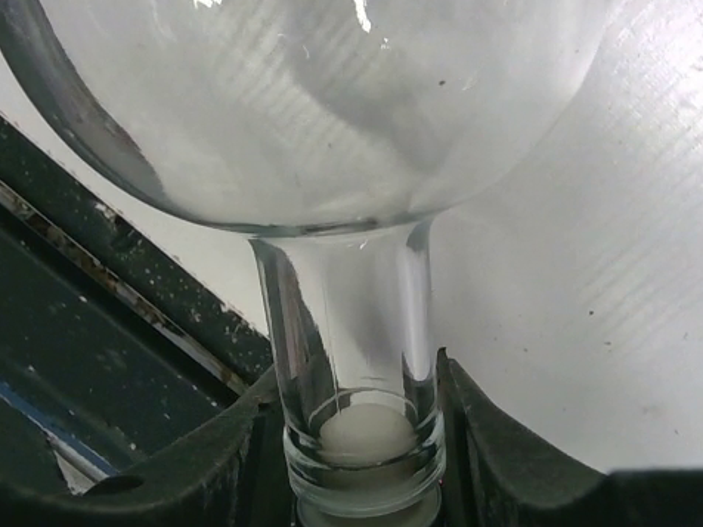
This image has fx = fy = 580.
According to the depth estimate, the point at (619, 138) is 0.139 m from the camera.
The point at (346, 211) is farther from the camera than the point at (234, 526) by 0.034 m.
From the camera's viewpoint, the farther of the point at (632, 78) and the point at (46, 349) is the point at (46, 349).
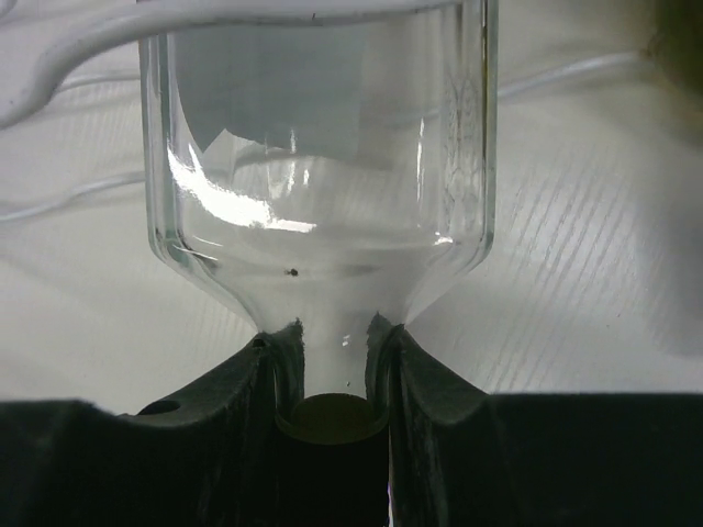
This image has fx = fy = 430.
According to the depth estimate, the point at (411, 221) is 0.168 m from the camera.
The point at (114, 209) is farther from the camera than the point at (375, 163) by 0.025 m.
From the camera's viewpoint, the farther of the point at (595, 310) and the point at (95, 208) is the point at (95, 208).
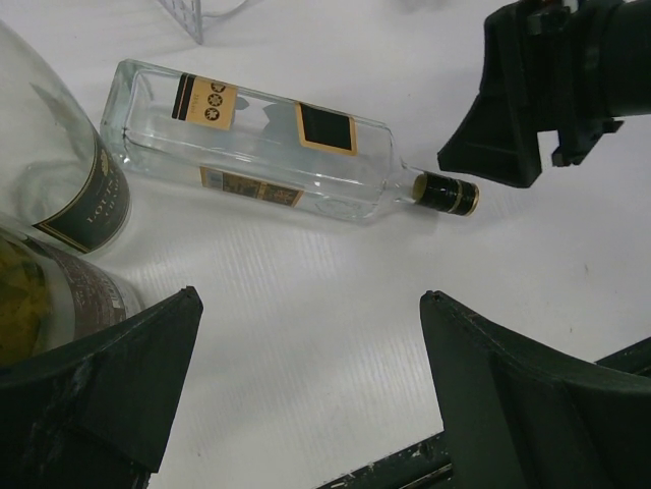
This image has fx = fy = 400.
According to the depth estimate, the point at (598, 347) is 0.391 m from the camera.
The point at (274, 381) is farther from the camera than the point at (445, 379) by 0.183 m.
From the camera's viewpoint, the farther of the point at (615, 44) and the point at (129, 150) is the point at (129, 150).
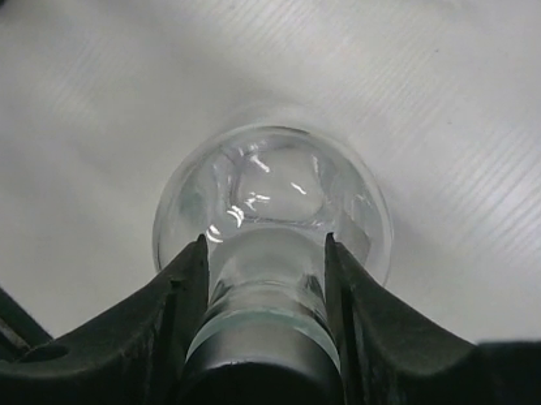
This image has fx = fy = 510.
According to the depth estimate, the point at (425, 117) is 0.306 m from the camera.
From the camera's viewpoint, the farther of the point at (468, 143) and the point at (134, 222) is the point at (134, 222).
